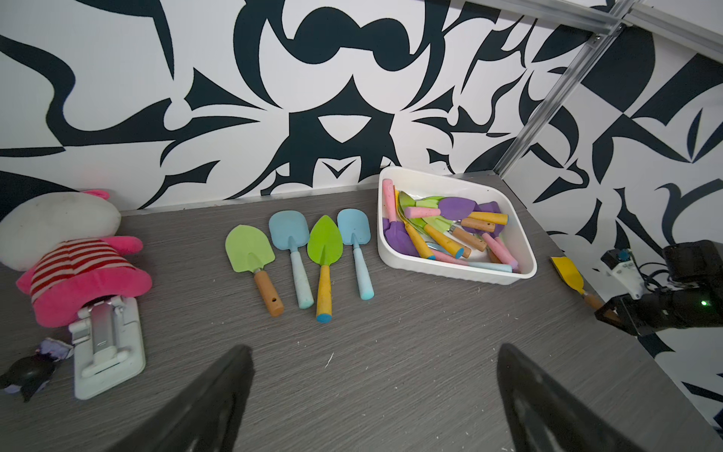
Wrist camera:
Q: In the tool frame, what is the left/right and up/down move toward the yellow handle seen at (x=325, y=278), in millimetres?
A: Left by 79 millimetres and down by 214 millimetres.
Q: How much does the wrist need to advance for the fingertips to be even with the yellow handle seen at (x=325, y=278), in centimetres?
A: 30 centimetres.
